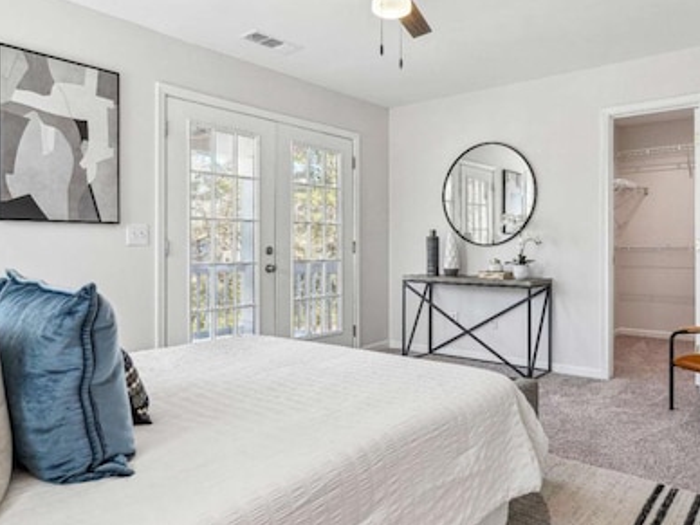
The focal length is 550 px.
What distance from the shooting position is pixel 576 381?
4.13 m

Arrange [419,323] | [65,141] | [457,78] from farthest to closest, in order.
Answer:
[419,323] > [457,78] > [65,141]

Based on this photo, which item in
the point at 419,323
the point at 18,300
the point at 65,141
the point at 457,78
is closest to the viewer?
the point at 18,300

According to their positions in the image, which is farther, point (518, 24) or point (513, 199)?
point (513, 199)

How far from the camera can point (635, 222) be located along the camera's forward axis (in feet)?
20.9

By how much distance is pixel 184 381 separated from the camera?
199 cm

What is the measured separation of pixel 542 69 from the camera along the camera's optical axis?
14.0 feet

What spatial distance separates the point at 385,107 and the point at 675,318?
13.6 feet

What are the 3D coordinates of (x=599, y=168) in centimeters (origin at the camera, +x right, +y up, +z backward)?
(198, 74, -416)

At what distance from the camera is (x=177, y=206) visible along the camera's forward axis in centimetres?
388

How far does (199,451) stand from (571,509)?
5.22 ft

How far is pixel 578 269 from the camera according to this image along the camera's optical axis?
4.31 metres

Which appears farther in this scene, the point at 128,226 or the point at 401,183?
the point at 401,183

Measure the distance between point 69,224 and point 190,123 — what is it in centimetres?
108

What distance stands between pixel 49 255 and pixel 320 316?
225 centimetres

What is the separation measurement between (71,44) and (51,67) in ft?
0.67

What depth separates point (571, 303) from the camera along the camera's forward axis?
172 inches

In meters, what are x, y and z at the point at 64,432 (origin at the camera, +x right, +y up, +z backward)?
(-0.58, -0.35, -1.18)

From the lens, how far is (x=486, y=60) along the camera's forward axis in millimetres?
4099

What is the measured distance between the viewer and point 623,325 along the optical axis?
6.46 m

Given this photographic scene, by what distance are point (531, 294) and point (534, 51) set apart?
189 centimetres

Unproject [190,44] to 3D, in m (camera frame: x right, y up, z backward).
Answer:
(-1.09, 1.52, -3.91)

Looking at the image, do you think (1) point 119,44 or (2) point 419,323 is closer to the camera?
(1) point 119,44
